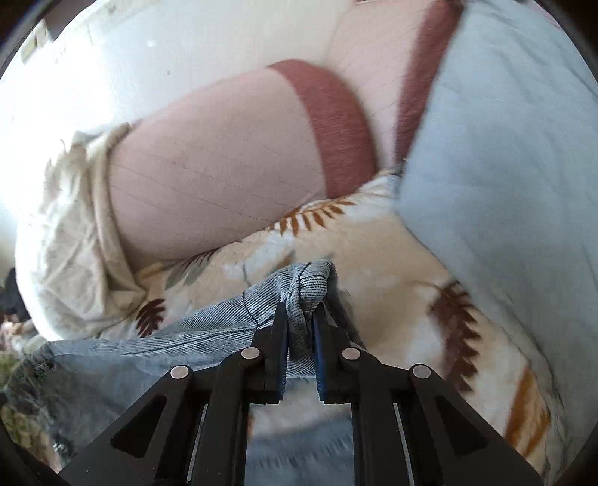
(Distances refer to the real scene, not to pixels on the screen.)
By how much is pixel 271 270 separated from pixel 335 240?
0.304 ft

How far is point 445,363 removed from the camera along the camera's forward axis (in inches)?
6.71

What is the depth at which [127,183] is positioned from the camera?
0.919 ft

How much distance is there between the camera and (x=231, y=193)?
32.1 cm

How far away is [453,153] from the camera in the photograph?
192 mm

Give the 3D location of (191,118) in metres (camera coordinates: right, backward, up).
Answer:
(-0.168, -0.293, 0.207)

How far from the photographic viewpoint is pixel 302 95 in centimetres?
30.7

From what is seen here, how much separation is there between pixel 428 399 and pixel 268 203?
1.066 feet

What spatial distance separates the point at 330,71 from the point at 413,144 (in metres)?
0.283

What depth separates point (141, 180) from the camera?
0.283 meters

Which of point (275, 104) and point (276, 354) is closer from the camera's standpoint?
point (276, 354)

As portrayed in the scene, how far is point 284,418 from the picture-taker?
0.171 metres

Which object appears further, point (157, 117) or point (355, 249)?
point (157, 117)

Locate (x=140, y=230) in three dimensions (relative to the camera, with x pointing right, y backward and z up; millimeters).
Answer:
(-248, -303, 30)

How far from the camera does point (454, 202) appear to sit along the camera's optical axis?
0.682 ft

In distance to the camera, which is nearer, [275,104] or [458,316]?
[458,316]

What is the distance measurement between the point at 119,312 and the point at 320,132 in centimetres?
41.9
